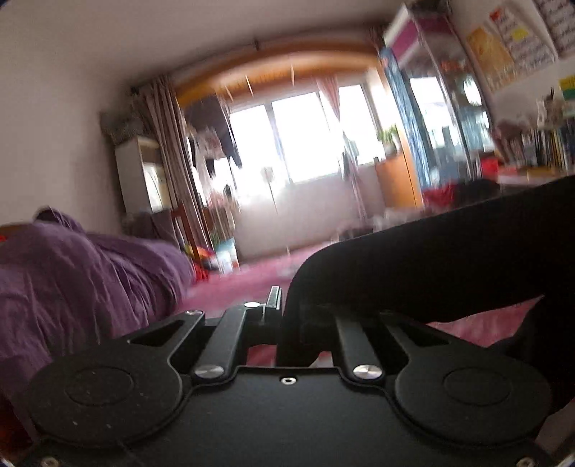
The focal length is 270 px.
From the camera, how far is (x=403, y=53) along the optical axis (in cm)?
167.6

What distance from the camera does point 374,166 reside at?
3604mm

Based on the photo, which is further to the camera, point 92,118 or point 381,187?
point 381,187

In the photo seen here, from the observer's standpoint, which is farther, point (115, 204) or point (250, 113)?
point (250, 113)

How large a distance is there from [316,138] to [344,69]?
1.115 metres

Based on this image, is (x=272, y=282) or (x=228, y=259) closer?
(x=272, y=282)

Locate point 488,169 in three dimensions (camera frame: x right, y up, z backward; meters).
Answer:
(1.360, 0.435, -1.403)

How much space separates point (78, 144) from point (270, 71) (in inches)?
83.12

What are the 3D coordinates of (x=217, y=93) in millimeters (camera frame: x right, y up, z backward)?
(-866, 1716, -2883)

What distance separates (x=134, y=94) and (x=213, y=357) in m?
3.157

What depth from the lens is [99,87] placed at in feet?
5.867

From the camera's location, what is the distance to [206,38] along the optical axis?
2.022 metres

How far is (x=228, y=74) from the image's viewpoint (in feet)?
7.940

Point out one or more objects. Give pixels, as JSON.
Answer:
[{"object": "bright window", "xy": [306, 137]}, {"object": "black fabric garment", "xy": [431, 259]}]

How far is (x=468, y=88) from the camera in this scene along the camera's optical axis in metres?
1.439

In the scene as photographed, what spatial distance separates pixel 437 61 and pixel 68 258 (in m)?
2.302

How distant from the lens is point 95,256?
1.858 feet

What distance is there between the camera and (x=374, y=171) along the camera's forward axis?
3614mm
